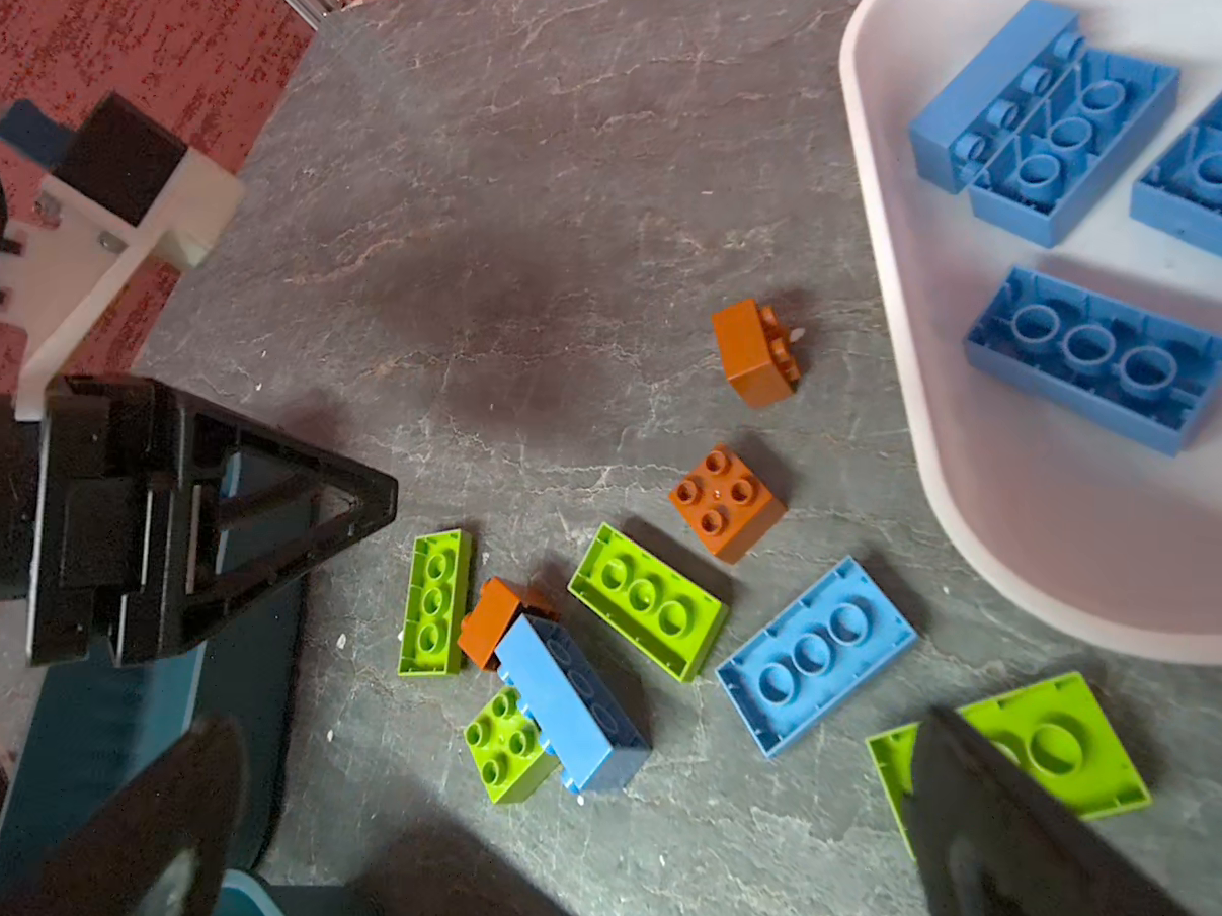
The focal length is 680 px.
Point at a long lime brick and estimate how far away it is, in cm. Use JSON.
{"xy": [647, 600], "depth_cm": 28.2}
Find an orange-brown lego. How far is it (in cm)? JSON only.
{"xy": [721, 499], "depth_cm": 26.8}
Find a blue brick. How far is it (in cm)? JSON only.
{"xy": [829, 643], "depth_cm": 23.8}
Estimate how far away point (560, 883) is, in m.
0.264
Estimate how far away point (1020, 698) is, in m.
0.201
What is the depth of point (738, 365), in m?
0.274
